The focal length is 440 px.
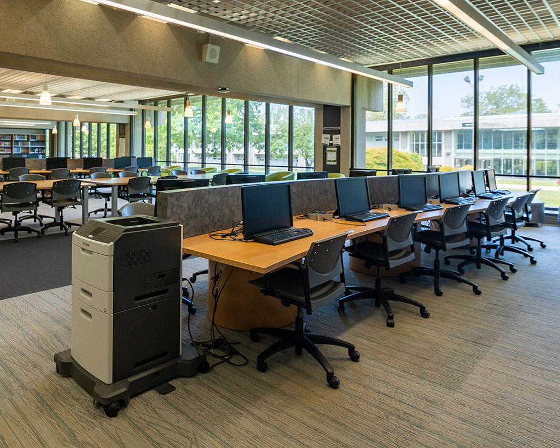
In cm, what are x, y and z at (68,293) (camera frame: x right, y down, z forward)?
(-199, 66, 413)

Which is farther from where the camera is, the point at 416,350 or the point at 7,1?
the point at 7,1

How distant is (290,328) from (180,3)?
14.9 ft

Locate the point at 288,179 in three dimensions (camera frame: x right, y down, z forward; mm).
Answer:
(150, -822, 8094)

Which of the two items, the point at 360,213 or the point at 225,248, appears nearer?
the point at 225,248

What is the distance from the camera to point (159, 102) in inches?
601

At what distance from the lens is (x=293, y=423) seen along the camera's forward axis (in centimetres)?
221

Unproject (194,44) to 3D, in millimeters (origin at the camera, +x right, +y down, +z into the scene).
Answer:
(-1254, -2635, 6434)

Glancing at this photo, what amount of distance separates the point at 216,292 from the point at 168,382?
36.9 inches

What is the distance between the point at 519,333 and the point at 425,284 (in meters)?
1.34

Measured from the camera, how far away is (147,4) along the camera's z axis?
4.11m

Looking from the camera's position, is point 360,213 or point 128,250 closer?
point 128,250

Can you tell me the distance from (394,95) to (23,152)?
19.7m

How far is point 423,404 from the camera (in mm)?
2387

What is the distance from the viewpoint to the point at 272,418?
225 cm

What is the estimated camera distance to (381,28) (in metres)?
6.81

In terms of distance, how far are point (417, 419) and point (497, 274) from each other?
131 inches

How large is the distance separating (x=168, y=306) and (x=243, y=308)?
35.6 inches

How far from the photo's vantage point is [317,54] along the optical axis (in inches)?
239

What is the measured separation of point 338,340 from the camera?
2947 millimetres

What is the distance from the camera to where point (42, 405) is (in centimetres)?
231

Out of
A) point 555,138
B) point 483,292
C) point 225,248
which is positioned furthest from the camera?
point 555,138

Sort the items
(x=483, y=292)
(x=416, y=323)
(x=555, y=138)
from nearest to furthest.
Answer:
1. (x=416, y=323)
2. (x=483, y=292)
3. (x=555, y=138)
